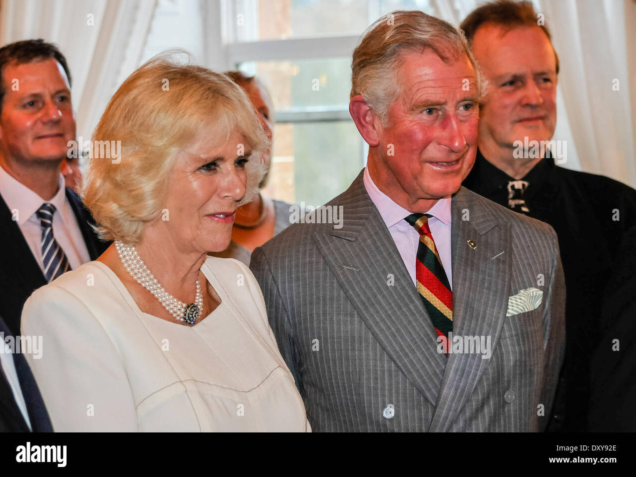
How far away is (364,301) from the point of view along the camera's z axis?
187 cm

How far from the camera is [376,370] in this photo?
71.3 inches

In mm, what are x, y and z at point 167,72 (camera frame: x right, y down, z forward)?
(-360, -396, 1749)

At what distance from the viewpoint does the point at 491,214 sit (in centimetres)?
203

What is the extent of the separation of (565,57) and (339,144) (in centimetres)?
137

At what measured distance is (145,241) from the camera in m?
1.76

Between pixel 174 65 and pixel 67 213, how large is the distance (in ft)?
4.08

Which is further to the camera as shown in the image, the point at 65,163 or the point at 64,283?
the point at 65,163

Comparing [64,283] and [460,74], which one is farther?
[460,74]

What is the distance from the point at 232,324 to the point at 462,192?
2.46ft

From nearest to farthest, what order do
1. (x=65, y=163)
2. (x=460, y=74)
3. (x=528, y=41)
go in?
1. (x=460, y=74)
2. (x=528, y=41)
3. (x=65, y=163)

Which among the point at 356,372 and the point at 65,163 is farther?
the point at 65,163

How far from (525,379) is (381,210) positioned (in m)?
0.57

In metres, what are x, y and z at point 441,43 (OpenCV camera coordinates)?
(0.31, -0.49, 1.86)

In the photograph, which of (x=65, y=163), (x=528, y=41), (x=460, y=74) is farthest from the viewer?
(x=65, y=163)

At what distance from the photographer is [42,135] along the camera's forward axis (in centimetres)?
276

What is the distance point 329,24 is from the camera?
4360mm

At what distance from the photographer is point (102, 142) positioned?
174cm

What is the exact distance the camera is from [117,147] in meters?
1.73

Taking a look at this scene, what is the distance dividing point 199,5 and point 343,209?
2925 millimetres

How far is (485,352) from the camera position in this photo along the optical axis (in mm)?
1786

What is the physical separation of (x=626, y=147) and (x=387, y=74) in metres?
2.21

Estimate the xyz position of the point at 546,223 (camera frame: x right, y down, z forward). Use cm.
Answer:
(64, -4, 205)
